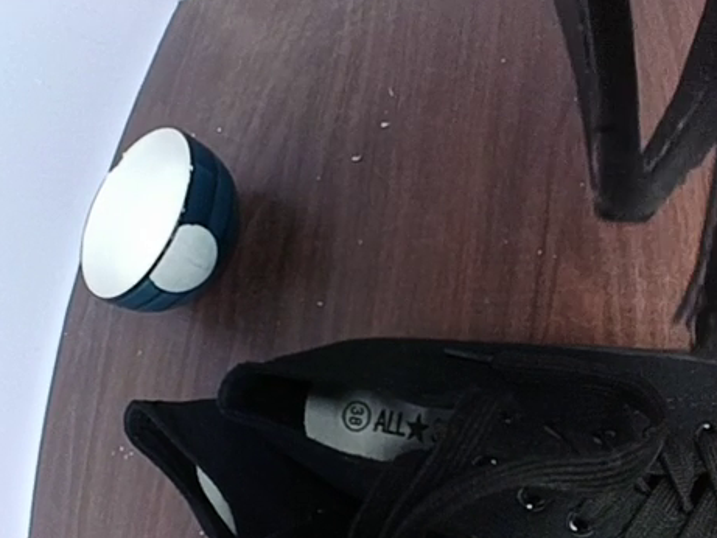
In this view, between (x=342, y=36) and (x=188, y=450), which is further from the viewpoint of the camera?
(x=342, y=36)

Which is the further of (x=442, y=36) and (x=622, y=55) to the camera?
(x=442, y=36)

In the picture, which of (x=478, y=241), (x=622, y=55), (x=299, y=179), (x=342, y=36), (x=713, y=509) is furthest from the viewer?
(x=342, y=36)

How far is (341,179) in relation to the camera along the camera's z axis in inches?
11.54

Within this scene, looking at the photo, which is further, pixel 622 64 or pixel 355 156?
pixel 355 156

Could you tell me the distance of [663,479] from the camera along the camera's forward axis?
122 millimetres

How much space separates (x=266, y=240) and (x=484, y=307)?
0.473 ft

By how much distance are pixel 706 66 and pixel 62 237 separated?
1.698 feet

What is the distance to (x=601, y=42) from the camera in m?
0.084

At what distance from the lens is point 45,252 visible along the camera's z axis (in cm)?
44.3

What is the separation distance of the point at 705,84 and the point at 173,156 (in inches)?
10.35

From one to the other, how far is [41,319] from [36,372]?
5.1cm

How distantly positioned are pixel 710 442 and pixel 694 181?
116mm

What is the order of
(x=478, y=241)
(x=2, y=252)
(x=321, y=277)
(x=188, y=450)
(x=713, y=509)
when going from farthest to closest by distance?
(x=2, y=252) → (x=321, y=277) → (x=478, y=241) → (x=188, y=450) → (x=713, y=509)

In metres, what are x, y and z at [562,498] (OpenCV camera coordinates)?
(0.059, 0.065, 0.132)

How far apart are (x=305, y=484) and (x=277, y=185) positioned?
19.1cm

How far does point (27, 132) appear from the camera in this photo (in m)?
0.427

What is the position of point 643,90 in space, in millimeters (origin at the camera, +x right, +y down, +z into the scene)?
(133, -85, 212)

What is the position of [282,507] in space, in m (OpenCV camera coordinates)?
(-0.029, 0.089, 0.181)

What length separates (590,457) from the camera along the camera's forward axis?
0.126 m

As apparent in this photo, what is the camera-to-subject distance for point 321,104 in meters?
0.325

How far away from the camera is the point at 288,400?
199mm

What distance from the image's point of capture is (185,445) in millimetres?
203
